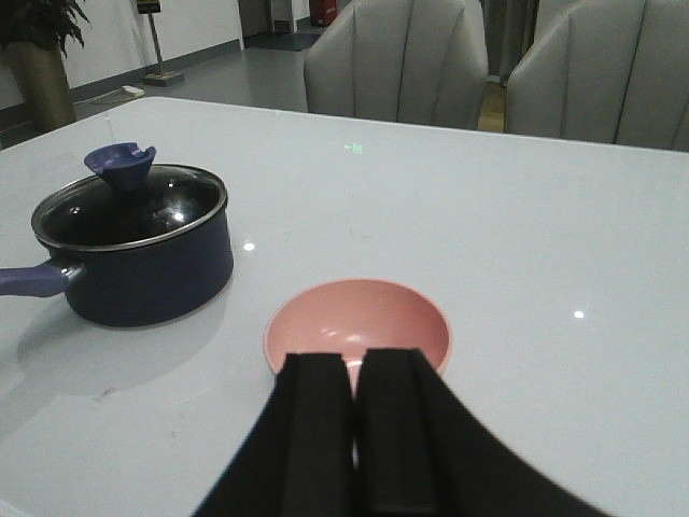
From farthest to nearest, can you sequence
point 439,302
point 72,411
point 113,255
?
1. point 439,302
2. point 113,255
3. point 72,411

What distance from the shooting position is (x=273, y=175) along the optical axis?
0.773m

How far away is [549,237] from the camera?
595 mm

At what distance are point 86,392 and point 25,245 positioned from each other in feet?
0.955

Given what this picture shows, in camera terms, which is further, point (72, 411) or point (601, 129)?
point (601, 129)

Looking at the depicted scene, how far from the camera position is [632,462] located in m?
0.349

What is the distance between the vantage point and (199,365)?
0.439 m

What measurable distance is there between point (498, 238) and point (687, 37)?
84.5 cm

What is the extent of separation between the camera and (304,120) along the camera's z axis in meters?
0.989

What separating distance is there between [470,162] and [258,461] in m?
0.761

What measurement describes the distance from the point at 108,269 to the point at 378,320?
0.743 feet

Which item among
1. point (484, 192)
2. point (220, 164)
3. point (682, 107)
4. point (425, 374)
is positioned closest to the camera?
point (425, 374)

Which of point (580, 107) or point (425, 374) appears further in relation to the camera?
point (580, 107)

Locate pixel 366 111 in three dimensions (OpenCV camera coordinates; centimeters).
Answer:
(7.0, -37.2, 147.0)

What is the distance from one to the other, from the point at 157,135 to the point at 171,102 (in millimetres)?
200

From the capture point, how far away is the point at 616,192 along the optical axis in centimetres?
68.7

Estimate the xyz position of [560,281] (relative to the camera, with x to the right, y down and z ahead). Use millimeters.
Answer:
(215, 35, 524)

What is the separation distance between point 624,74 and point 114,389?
1.211 meters

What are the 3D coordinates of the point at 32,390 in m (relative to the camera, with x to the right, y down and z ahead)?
(-0.243, 0.114, 0.422)

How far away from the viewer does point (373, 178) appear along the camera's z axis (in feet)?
2.471

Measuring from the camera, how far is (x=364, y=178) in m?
0.754

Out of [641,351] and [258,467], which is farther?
[641,351]

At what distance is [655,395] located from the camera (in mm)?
397
